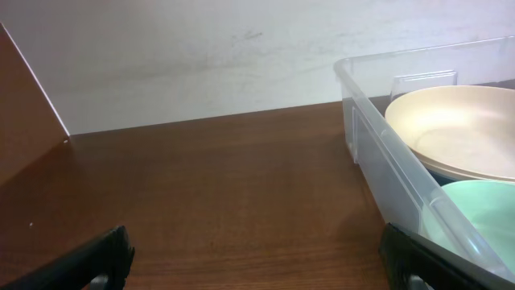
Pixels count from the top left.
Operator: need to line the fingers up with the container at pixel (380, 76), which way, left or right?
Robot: Hmm, right.
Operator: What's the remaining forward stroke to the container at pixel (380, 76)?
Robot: 343 mm forward.
